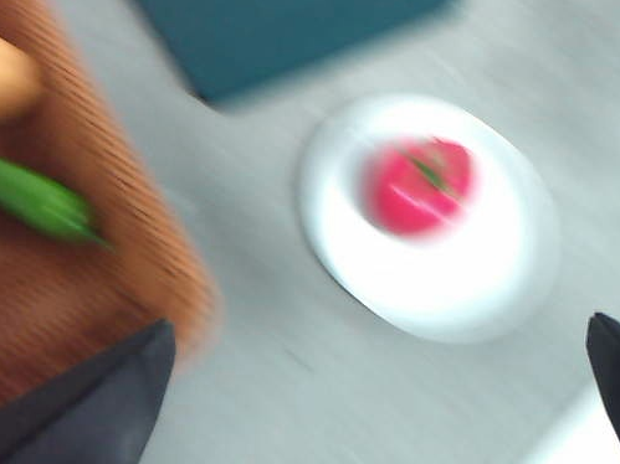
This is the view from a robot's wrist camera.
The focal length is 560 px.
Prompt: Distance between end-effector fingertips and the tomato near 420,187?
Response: About 26.3 centimeters.

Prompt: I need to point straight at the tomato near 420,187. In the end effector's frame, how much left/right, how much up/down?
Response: 2.4 centimeters to the right, 5.7 centimeters down.

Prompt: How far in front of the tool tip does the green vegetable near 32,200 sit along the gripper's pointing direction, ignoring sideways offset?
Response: About 18.8 centimeters.

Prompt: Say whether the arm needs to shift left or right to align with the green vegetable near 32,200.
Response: Left.

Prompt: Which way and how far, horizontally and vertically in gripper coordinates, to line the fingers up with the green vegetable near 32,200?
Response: 19.4 centimeters to the left, 4.1 centimeters down.

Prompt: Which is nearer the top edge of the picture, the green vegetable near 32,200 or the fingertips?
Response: The green vegetable near 32,200.

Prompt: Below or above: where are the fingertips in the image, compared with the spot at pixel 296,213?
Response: Below.

